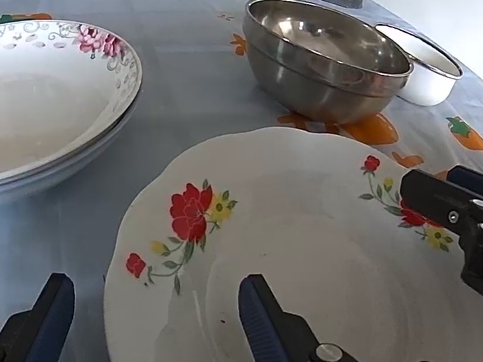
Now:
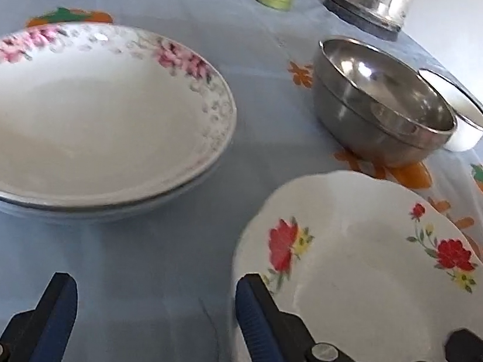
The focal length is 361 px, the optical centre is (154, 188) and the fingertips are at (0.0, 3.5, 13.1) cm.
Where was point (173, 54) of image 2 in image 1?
[91, 38]
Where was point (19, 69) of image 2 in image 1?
out of view
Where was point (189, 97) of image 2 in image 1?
[105, 76]
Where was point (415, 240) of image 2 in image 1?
[371, 197]
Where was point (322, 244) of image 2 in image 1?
[249, 209]
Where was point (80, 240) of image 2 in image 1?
out of view
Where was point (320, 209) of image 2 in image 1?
[241, 171]
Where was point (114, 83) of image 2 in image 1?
[37, 74]
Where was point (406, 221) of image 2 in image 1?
[357, 177]
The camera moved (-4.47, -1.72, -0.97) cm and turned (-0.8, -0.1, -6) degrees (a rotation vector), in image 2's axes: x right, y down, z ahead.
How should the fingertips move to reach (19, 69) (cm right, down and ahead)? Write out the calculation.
In image 1: out of view, so can't triangulate
Estimated depth ≈ 23.1 cm
Right of the camera ≈ -9.5 cm
Down from the camera ≈ -8.4 cm
From the fingertips = (right, down, depth) - fingertips = (-9.5, -8.4, 23.1) - (0.0, 3.5, 13.1) = (-9.5, -11.9, 10.0) cm
Between the fingers? no
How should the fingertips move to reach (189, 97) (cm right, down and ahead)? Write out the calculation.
In image 1: (105, 76)
Lens distortion: small
Without the rotation = (105, 76) rotated by (0.8, 0.1, 6) degrees = (118, 66)
Shift in x = 118 - 189 = -71 px
Pixels from centre = 118 - 154 = -36 px
Depth = (focal length · move right - pixels from centre · move ahead) / shift = (361 · (-4.47) - (-36) · (-0.97)) / (-71) = (-1613.67 - 34.92) / (-71) = -1648.59 / (-71) = 23.2 cm
Right of the camera = (x - centre x) · depth / focal length = (189 - 154) · 23.2 / 361 = 2.2 cm
Down from the camera = (y - centre y) · depth / focal length = (97 - 188) · 23.2 / 361 = -5.8 cm
From the fingertips = (right, down, depth) - fingertips = (2.2, -5.8, 23.2) - (0.0, 3.5, 13.1) = (2.2, -9.3, 10.1) cm
Between the fingers? no
